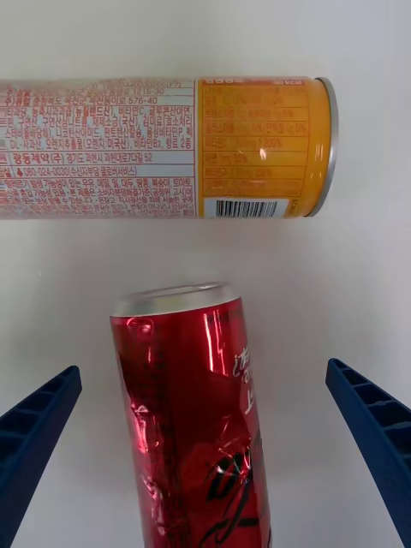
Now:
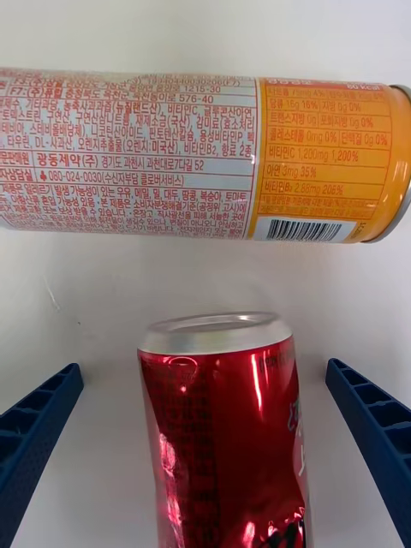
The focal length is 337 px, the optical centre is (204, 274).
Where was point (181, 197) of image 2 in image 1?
[136, 185]
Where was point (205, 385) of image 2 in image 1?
[161, 340]
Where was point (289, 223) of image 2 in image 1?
[232, 202]
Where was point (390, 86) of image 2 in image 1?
[314, 79]
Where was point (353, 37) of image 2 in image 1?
[300, 30]
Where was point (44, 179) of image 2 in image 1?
[20, 175]
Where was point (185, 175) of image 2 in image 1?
[137, 166]
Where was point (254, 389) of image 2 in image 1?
[205, 341]
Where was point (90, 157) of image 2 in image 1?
[57, 155]
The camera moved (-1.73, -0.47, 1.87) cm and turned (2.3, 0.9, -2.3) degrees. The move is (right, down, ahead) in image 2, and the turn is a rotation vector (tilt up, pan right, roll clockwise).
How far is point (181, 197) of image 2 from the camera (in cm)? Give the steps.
In image 1: (136, 185)
Lens distortion: small
With the camera's turn undone = (136, 185) rotated by (-2.3, -0.9, 2.3) degrees = (135, 196)
Disparity in x = 135 - 181 = -46 px
Pixels from centre = 135 - 204 = -69 px
Depth = (focal length × move right - pixels from centre × move ahead) / disparity = (337 × (-1.73) - (-69) × 1.87) / (-46) = (-583.01 - (-129.03)) / (-46) = -453.98 / (-46) = 9.9 cm
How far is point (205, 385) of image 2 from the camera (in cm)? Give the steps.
In image 1: (161, 340)
Lens distortion: small
With the camera's turn undone = (161, 340) rotated by (-2.3, -0.9, 2.3) degrees = (152, 352)
Disparity in x = 152 - 205 = -53 px
Pixels from centre = 152 - 204 = -52 px
Depth = (focal length × move right - pixels from centre × move ahead) / disparity = (337 × (-1.73) - (-52) × 1.87) / (-53) = (-583.01 - (-97.24)) / (-53) = -485.77 / (-53) = 9.2 cm
